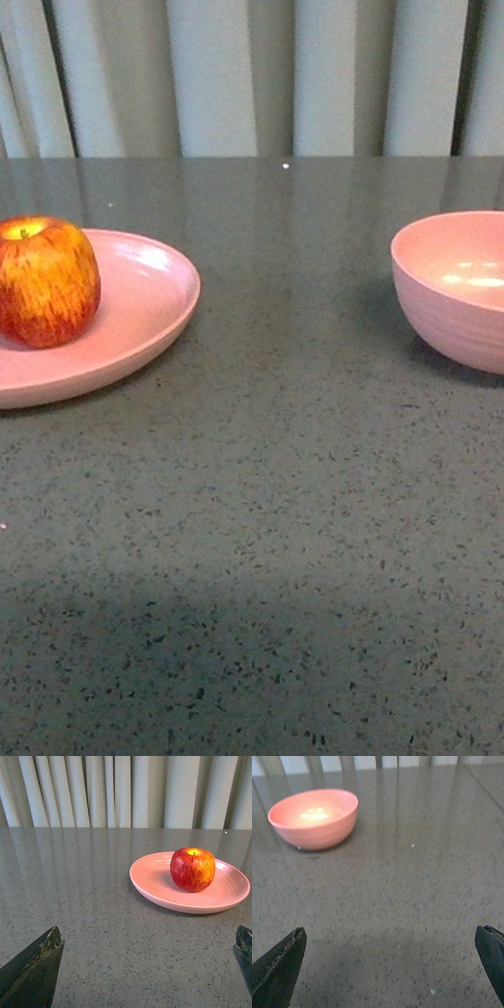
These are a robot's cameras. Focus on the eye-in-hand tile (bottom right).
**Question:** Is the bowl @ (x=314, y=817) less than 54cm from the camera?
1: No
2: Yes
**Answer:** 2

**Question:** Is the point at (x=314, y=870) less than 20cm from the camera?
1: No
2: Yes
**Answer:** 1

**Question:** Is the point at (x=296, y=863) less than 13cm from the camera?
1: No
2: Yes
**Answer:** 1

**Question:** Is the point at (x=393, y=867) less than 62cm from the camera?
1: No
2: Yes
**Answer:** 2

